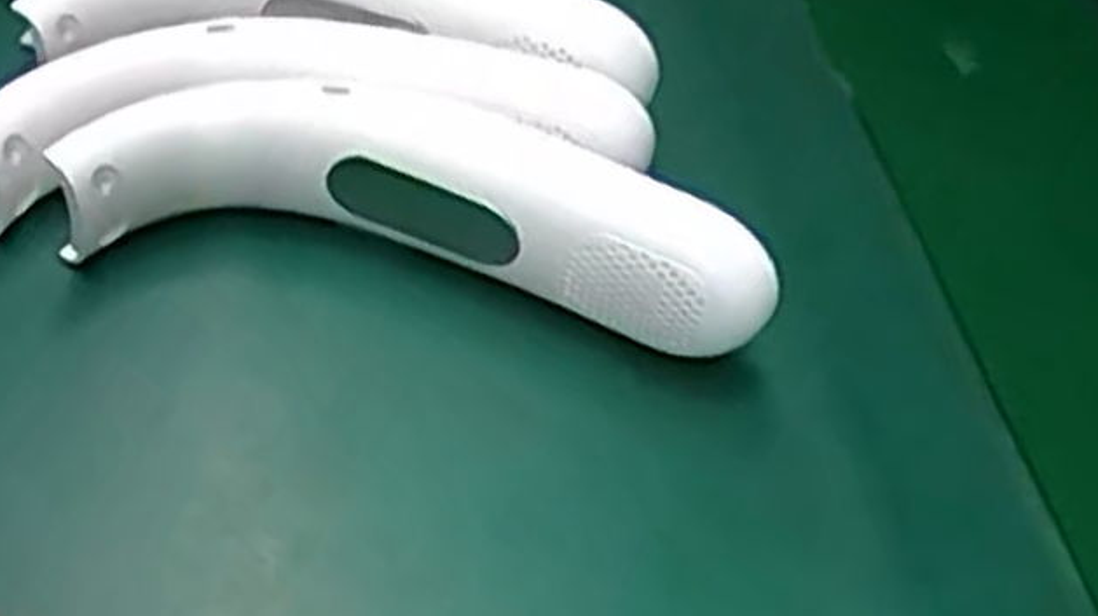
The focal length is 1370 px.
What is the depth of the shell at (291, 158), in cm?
39.4
